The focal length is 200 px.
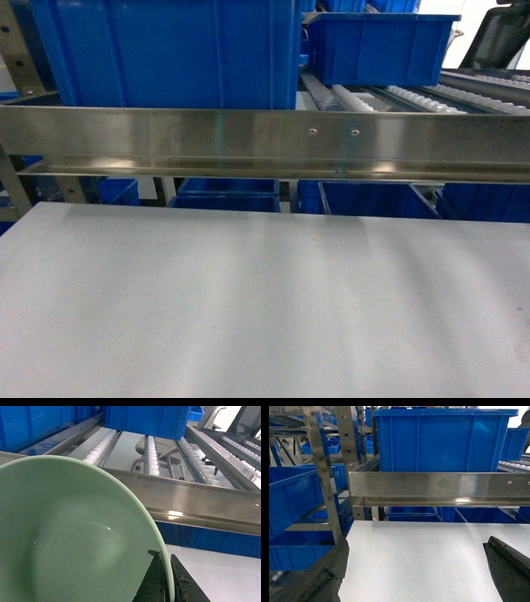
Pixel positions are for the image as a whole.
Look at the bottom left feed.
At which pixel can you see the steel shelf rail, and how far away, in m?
(208,502), 0.399 m

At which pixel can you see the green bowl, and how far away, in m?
(66, 550), 0.134 m

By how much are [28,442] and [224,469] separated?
54.0cm

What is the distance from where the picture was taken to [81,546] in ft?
0.434

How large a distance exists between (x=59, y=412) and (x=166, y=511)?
46.2cm

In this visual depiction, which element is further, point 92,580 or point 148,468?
point 148,468

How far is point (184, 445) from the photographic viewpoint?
809 mm

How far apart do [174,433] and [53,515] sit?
31.59 inches

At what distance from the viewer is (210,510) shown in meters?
0.409

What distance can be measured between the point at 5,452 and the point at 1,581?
30.9 cm

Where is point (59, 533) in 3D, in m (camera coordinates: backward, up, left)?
(-0.135, -0.019, 0.046)

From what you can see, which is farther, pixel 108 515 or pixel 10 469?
pixel 108 515

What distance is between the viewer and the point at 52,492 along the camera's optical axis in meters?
0.118

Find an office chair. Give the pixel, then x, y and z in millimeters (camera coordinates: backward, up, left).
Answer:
(256, 411), at (-1731, 822, -1111)

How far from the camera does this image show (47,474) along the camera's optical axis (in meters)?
0.096

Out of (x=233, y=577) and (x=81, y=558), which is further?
(x=233, y=577)

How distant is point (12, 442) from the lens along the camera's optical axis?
433mm

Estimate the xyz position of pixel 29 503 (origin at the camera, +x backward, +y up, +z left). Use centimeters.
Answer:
(-12.2, 0.0, 5.8)

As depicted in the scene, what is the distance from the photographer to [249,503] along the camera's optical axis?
15.54 inches

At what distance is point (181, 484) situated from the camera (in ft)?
1.248
